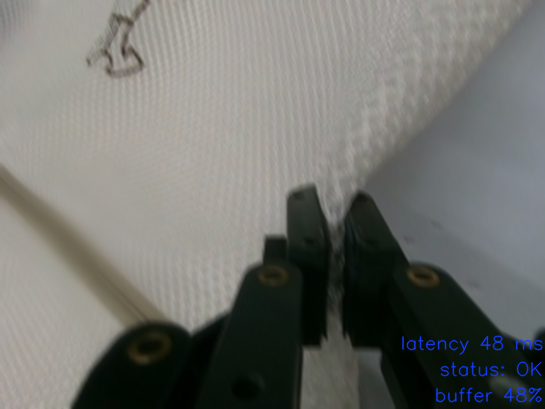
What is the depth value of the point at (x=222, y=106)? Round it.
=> 7 inches
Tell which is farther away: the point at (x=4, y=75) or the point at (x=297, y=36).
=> the point at (x=4, y=75)
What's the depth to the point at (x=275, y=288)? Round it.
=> 3 inches
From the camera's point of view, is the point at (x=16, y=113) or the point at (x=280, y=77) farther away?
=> the point at (x=16, y=113)
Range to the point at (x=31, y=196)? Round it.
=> 8 inches
